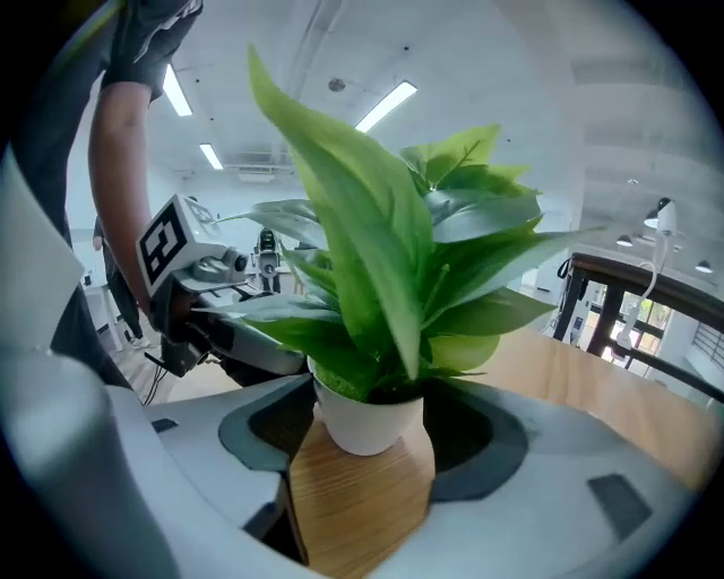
Comparing how far point (394, 149) and point (265, 259) are from the camera, the farther is point (394, 149).
The range from the camera to point (390, 140) is 3.23 metres.
The camera's distance to point (269, 175) comes out to 3.68 metres.
The distance of point (394, 149) from point (265, 259) is about 4.04 metres.
